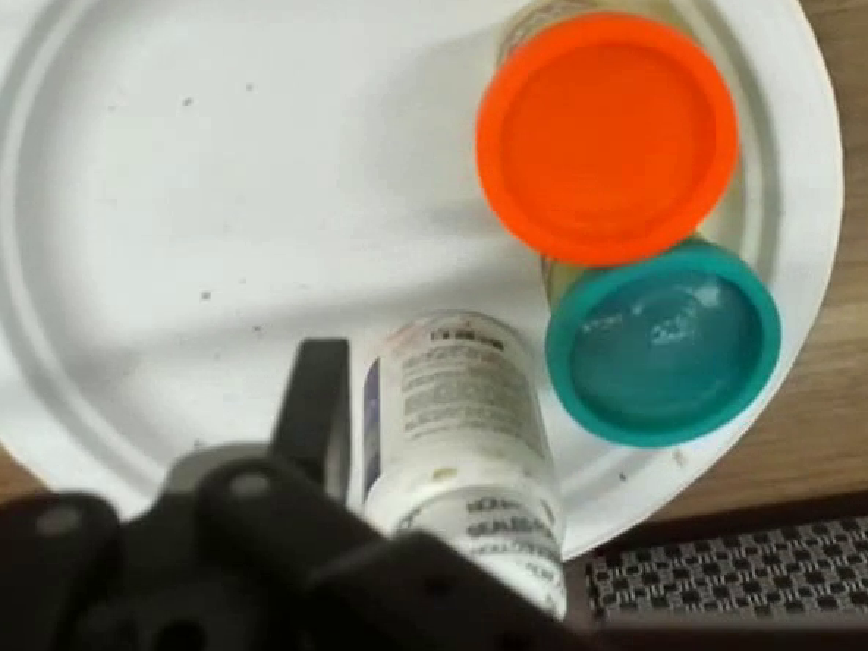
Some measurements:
required jaw opening for the teal lid:
2.0in
the teal lid depth:
9.3in
the white plate z distance from camera:
10.2in
